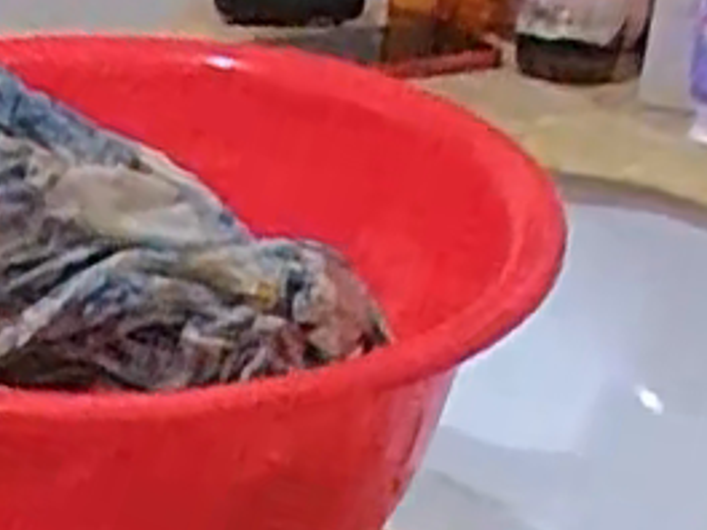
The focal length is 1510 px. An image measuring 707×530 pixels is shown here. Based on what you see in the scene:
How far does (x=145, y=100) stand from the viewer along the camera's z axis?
69.4 cm

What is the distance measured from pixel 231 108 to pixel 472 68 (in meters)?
0.361

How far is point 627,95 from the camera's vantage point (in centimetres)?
98.4

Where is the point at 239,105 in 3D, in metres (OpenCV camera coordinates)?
(-0.052, -0.072, 0.684)

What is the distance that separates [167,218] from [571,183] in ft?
1.418

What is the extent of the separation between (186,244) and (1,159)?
0.069m

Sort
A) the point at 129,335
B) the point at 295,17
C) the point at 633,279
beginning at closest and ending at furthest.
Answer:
the point at 129,335 < the point at 633,279 < the point at 295,17

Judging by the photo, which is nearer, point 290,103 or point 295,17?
point 290,103

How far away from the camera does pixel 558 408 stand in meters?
0.855

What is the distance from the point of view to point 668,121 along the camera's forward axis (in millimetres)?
928

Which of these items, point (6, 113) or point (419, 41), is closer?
point (6, 113)

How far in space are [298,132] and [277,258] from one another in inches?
7.35

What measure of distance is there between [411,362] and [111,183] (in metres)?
0.126

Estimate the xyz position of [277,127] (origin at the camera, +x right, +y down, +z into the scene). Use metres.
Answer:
(-0.035, -0.063, 0.686)

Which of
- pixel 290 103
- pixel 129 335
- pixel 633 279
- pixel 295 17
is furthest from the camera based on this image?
pixel 295 17

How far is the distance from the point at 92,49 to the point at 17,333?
0.782 feet

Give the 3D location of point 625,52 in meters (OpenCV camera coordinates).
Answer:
(0.173, -0.137, 1.001)

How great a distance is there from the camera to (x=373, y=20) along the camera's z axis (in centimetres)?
108.7

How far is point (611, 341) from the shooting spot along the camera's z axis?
827 mm

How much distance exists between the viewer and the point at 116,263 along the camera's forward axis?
18.75 inches

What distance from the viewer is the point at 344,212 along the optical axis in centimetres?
70.8

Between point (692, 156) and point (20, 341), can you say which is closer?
point (20, 341)

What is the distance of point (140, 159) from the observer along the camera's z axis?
52.6cm
